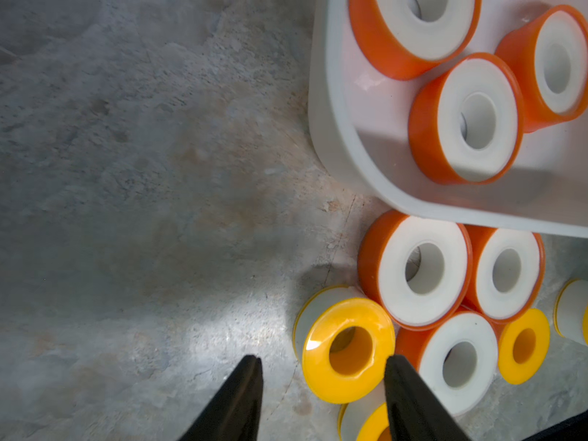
Swinging the camera left or right: which one points it more away from the orange-sided roll at (549, 54)?
A) right B) left

B

For a person standing where the camera is and facing the same way, which hand, right or left, is nearer to the orange-sided roll at (549, 54)?
A) right B) left

A

The orange roll at (466, 118) lands on which side, right or left, if the image is flipped side-to-side?
A) right B) left

B

